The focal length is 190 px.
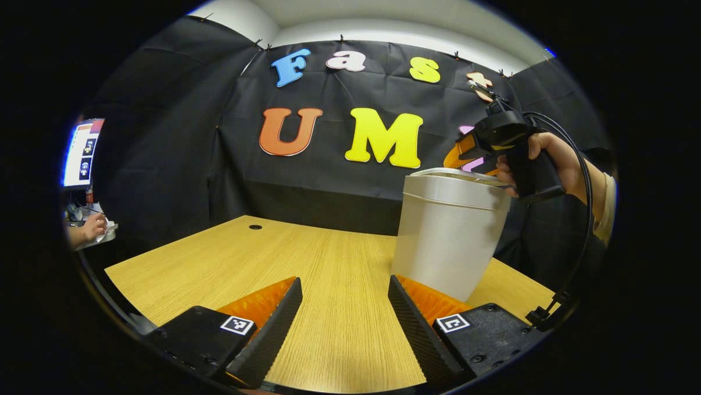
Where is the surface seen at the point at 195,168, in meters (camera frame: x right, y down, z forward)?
(-0.720, -0.158, 0.633)

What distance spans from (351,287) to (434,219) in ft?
0.78

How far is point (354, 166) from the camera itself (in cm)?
75.8

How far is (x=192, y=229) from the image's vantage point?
25.22 inches

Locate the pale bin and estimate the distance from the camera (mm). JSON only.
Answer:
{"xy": [447, 232], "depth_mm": 252}

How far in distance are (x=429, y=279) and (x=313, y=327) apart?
0.21 m

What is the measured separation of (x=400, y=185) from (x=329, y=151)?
0.34m

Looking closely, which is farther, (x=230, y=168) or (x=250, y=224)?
(x=230, y=168)

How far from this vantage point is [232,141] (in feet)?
2.39

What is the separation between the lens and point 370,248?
23.42 inches

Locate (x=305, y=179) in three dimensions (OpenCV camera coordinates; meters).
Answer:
(-0.187, -0.086, 0.753)

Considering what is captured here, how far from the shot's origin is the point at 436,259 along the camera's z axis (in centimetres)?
26.1

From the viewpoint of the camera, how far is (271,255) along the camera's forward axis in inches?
17.24

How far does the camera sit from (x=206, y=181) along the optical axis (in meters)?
0.71

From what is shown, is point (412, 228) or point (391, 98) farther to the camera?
point (391, 98)

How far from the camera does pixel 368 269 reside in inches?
17.41

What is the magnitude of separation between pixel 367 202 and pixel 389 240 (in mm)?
192

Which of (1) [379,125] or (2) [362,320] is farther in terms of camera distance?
(1) [379,125]
